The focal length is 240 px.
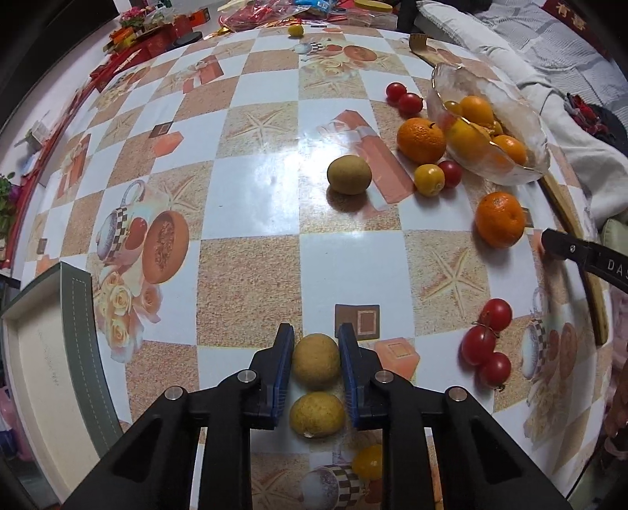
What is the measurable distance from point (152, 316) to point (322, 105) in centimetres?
20.9

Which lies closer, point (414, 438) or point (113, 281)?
point (414, 438)

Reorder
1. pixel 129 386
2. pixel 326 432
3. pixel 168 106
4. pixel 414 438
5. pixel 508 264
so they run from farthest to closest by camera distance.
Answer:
pixel 168 106, pixel 508 264, pixel 129 386, pixel 326 432, pixel 414 438

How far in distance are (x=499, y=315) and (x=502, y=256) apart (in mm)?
54

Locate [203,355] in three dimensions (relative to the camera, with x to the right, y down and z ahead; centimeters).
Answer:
(-6.6, 5.1, 12.3)

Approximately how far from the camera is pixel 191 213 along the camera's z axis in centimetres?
14.6

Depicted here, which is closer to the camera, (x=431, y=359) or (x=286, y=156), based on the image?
(x=431, y=359)

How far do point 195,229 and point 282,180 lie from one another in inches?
2.62

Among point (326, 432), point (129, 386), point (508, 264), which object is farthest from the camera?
point (508, 264)

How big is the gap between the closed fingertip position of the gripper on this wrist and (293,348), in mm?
19

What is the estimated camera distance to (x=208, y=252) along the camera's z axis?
139mm

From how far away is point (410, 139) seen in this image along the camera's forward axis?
13.9cm

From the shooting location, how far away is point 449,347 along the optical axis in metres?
0.125

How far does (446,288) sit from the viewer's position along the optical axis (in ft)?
0.440

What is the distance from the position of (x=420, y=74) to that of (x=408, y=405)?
0.317 m

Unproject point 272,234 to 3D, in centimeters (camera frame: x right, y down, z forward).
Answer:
(-2.6, -2.0, 14.2)

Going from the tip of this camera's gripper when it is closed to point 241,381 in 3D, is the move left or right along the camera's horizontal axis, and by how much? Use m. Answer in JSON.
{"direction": "left", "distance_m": 0.025}

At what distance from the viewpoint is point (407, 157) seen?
159 millimetres

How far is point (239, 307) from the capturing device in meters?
0.131

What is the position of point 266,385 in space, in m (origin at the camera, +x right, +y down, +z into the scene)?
(-0.018, 0.041, 0.077)

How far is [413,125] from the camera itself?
136 mm

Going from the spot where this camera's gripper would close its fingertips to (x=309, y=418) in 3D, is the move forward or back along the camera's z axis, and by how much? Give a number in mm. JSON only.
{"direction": "back", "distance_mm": 35}

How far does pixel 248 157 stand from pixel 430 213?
13.4 cm

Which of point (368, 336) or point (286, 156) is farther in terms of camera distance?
point (286, 156)

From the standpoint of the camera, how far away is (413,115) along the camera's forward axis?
0.567 feet

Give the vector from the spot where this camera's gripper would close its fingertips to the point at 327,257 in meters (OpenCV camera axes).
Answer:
(0.007, -0.041, 0.008)

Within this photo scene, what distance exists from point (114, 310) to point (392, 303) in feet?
0.627
